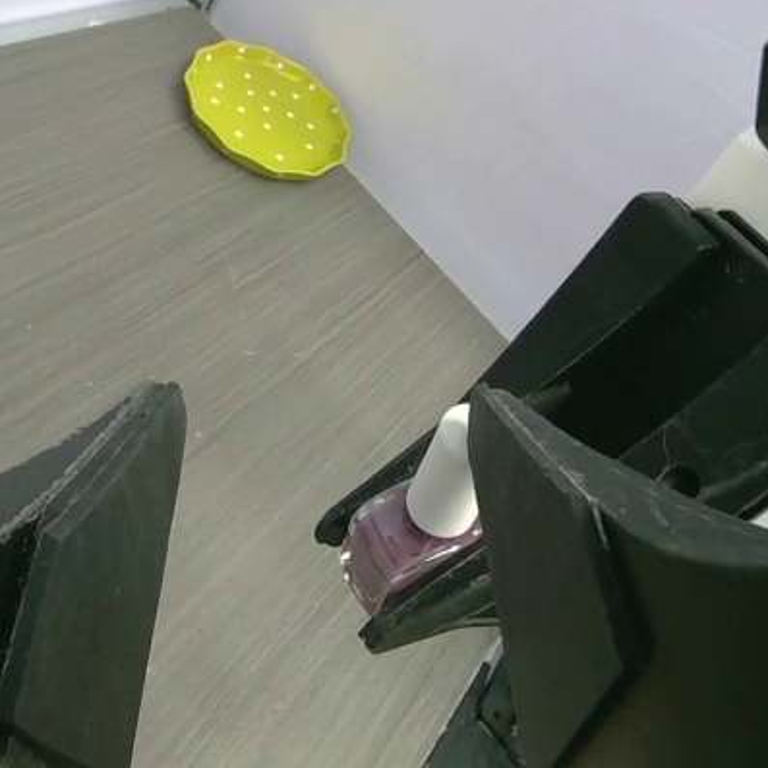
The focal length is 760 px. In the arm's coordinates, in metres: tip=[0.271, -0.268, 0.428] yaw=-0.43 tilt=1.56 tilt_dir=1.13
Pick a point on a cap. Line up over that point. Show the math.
Cap: at (447, 469)
Going straight down, the gripper lands at: (3, 743)
Offset right in the image ≈ 0.030 m
Offset up in the image ≈ -0.006 m (as if seen from straight overhead; perspective puts the point's pixel above the landing spot)
Image right, in the arm's axes = (cos(yaw), sin(yaw)) = (cos(-0.43), sin(-0.43)) = (0.909, -0.417)
Image up, in the arm's axes = (-sin(yaw), cos(yaw)) = (0.417, 0.909)
Move = offset right · image right + offset up · image up = 0.030 · (0.909, -0.417) + (-0.006) · (0.417, 0.909) = (0.025, -0.018) m
New position = tip + move = (0.271, -0.268) + (0.025, -0.018) = (0.296, -0.286) m
Distance to move = √(0.025² + (-0.018)²) = 0.031 m
Lined up already (within 0.02 m)? 0.031 ≥ 0.02, so no
